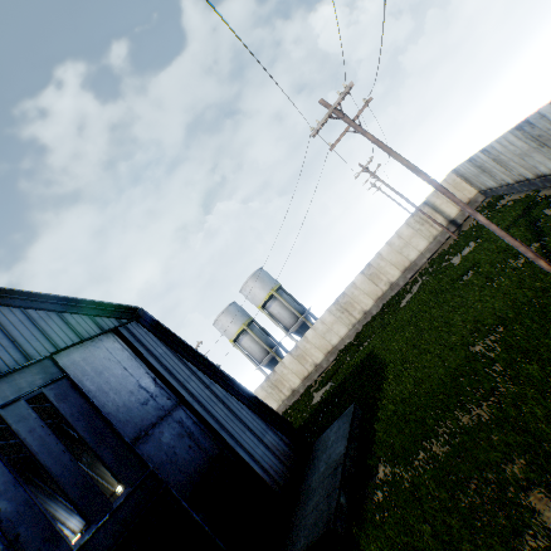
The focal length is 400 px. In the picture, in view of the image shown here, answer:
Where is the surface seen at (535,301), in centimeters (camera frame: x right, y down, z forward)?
(794, 73, 1300)

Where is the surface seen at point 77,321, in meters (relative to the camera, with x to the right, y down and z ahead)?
(-8.55, 1.93, 17.06)

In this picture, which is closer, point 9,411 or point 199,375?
point 9,411

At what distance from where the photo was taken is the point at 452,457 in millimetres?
10753

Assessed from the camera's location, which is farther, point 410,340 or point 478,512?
point 410,340

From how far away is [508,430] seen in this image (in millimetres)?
9976

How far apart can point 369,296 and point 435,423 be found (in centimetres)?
2646

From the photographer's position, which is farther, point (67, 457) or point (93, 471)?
point (93, 471)

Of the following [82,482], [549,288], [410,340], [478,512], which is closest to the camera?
[478,512]

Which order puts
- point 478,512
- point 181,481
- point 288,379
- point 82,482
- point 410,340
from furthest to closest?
1. point 288,379
2. point 410,340
3. point 181,481
4. point 82,482
5. point 478,512

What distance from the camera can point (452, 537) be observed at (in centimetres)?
887

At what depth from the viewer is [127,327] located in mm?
18990

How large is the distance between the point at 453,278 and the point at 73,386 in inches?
777

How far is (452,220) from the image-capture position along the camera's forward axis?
36007 mm

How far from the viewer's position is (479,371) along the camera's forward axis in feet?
42.0

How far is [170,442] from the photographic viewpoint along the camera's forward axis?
51.2 feet

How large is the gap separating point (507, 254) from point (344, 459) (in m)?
11.3

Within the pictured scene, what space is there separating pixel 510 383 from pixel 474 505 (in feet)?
12.5

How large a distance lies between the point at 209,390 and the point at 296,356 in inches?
903

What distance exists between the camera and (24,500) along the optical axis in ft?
35.1

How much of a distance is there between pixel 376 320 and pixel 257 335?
63.2 ft

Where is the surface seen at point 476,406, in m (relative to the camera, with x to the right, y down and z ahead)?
(5.55, 3.60, 11.98)

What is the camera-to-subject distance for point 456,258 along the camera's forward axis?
28.3 meters
